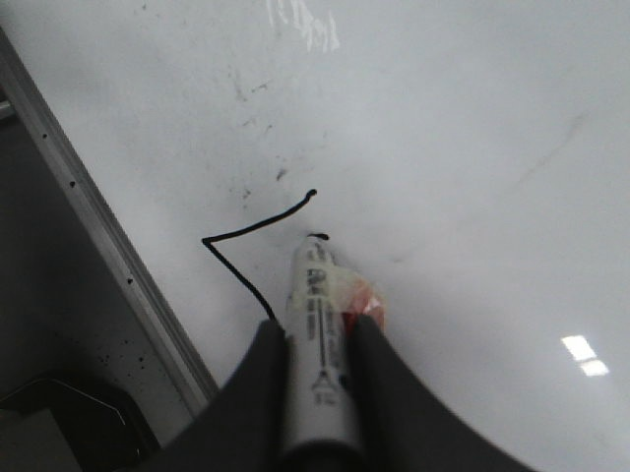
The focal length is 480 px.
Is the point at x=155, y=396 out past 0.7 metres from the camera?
Yes
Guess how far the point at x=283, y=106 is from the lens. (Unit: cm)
19.8
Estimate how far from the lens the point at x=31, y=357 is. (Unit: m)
1.077
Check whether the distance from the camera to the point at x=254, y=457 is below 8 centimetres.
Yes
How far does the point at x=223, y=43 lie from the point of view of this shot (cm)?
20.7
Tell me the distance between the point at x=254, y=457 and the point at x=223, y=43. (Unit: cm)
18.2
